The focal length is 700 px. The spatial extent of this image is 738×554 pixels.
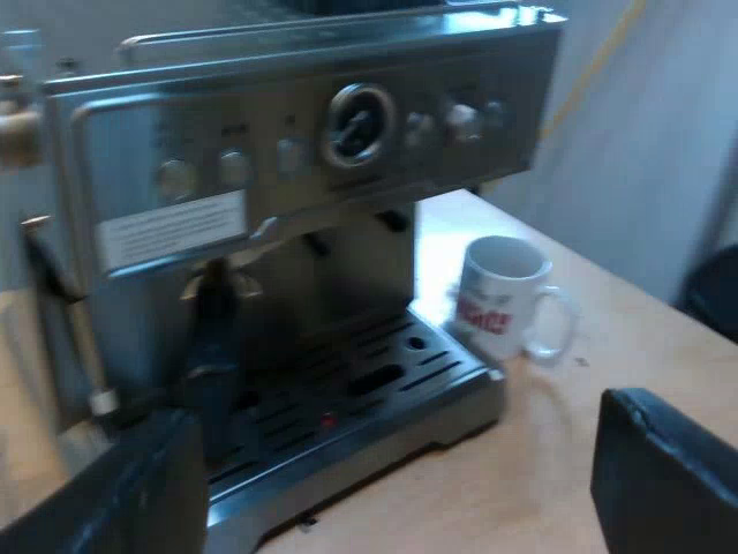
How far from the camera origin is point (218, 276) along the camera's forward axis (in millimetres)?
386

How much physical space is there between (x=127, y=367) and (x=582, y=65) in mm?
1297

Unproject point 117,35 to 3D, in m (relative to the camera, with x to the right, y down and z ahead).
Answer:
(-0.123, -0.123, 0.333)

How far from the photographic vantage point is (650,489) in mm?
100

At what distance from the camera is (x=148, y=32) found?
1.121 ft

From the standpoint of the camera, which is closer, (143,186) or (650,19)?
(143,186)

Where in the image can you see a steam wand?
(69, 317)

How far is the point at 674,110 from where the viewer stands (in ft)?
4.44

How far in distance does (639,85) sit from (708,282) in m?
0.45

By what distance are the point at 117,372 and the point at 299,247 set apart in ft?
0.51

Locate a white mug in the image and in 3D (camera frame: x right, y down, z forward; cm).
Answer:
(502, 294), at (11.0, 0.0, 61.8)

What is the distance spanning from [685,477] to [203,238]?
11.36 inches

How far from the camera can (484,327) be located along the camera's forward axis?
643 millimetres

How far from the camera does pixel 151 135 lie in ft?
0.99

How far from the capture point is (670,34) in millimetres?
1315

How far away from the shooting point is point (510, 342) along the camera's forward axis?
651 millimetres

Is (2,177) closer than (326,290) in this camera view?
Yes

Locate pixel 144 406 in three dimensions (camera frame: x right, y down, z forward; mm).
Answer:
(-164, 79, 495)

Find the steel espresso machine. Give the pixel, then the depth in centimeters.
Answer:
(313, 150), 36.1 centimeters

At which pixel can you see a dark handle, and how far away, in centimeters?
(212, 334), 34.7 centimeters

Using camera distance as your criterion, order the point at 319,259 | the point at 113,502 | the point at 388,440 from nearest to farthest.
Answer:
1. the point at 113,502
2. the point at 388,440
3. the point at 319,259
